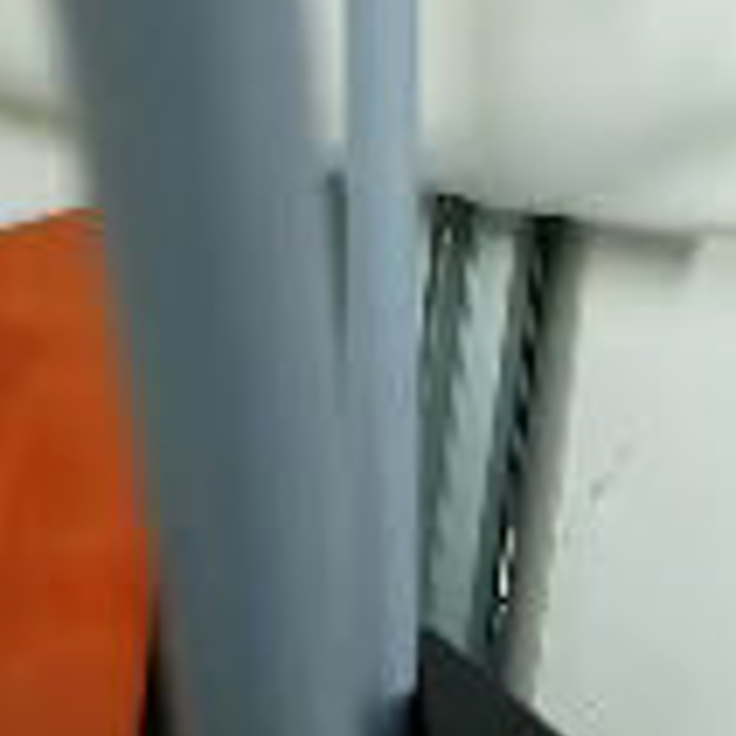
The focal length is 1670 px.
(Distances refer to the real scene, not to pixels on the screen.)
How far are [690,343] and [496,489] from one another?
4.8 centimetres

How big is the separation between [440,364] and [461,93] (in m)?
0.057

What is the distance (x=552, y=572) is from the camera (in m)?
0.320

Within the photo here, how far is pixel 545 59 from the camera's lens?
0.909 ft

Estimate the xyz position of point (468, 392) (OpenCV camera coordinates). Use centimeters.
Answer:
(1.9, 0.5, 31.4)

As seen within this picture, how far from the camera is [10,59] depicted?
26.7 cm

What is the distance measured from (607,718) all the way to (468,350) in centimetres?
7.8

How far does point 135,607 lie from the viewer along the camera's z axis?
0.290 m

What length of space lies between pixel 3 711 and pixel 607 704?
11.8 cm

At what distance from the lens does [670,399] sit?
32.5cm

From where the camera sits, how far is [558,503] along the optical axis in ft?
1.050

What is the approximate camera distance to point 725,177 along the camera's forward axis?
29.4 centimetres

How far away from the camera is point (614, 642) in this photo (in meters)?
0.325

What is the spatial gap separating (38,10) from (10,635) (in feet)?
0.342

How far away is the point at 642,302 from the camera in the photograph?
321 mm

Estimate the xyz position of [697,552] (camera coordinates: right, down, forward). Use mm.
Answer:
(65, 36, 329)

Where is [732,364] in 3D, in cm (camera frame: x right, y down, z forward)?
(7.1, -0.1, 32.9)
